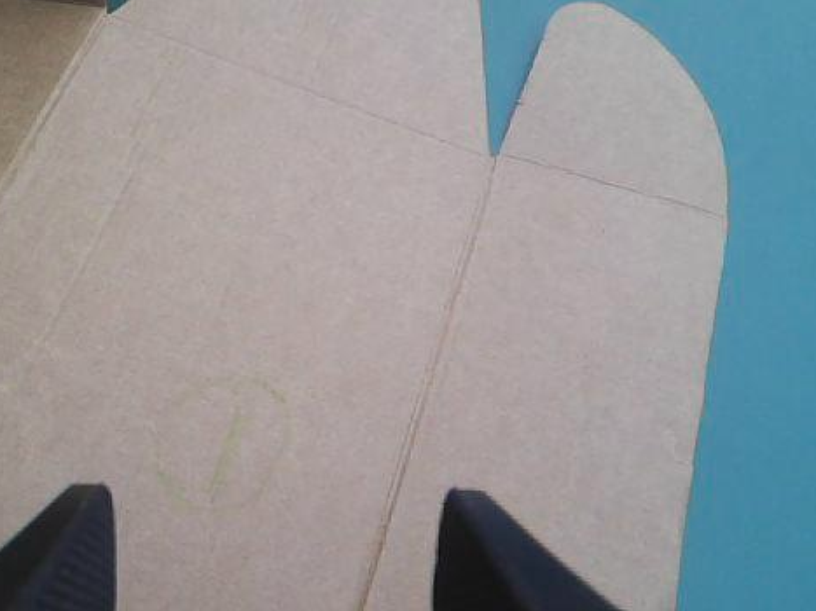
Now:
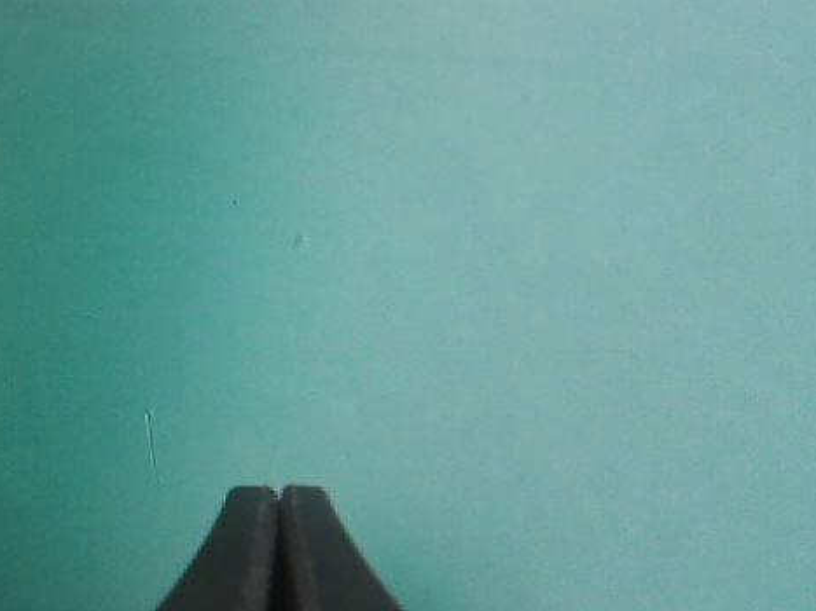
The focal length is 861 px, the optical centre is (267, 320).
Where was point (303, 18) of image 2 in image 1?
out of view
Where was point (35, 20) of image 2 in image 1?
out of view
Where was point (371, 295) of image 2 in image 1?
out of view
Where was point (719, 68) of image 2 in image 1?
out of view
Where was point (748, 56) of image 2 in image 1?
out of view
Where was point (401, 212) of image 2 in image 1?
out of view
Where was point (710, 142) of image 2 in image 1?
out of view
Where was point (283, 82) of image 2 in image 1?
out of view
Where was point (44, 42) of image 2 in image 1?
out of view
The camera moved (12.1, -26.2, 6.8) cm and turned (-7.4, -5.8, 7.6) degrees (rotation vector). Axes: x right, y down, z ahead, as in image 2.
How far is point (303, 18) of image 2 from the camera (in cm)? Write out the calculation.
Same point in image 1: out of view, so can't triangulate
Depth ≈ 37.1 cm
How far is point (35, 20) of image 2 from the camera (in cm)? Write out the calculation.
Same point in image 1: out of view, so can't triangulate
Depth ≈ 38.9 cm
